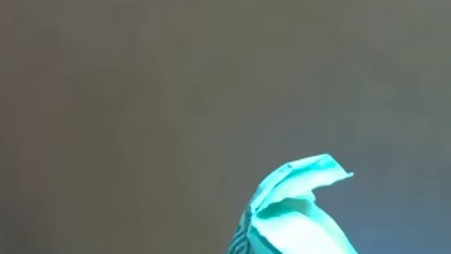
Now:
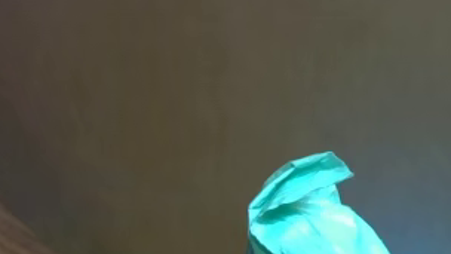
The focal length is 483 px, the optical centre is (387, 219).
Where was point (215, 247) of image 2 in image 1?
out of view
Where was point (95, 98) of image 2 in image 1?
[67, 181]
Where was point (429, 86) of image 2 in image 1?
[336, 147]
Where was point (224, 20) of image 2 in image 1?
[161, 102]
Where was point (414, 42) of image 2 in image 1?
[318, 107]
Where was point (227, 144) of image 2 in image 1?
[175, 214]
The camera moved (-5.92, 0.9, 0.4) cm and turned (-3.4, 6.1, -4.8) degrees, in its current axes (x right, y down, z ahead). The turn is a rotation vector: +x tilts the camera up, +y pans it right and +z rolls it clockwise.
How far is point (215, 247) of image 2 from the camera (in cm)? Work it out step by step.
In image 1: out of view, so can't triangulate
Estimated depth ≈ 25.2 cm
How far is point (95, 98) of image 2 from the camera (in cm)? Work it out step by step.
In image 1: (67, 181)
Lens distortion: small
Without the rotation = (67, 181) rotated by (3.4, -6.1, 4.8) degrees = (-10, 116)
Shift in x = -10 - 95 = -105 px
Pixels from centre = -10 - 387 = -397 px
Depth = (focal length * move right - pixels from centre * move ahead) / shift = (483 * (-5.92) - (-397) * 0.4) / (-105) = (-2859.36 - (-158.8)) / (-105) = -2700.56 / (-105) = 25.7 cm
